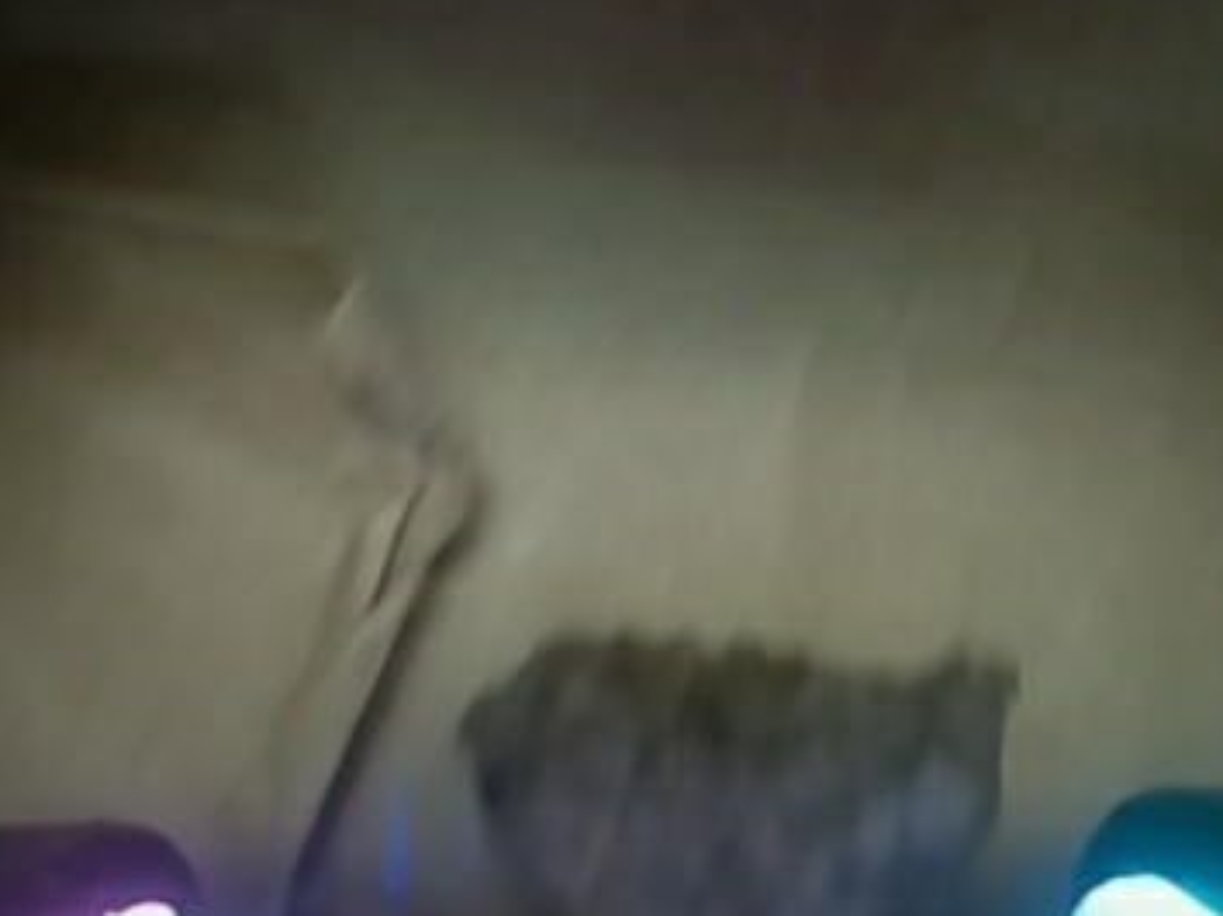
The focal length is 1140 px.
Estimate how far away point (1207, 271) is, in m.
0.107
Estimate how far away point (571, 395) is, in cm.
10.5
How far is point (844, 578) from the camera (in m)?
0.106
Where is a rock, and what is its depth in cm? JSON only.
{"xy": [737, 820], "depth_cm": 10.4}
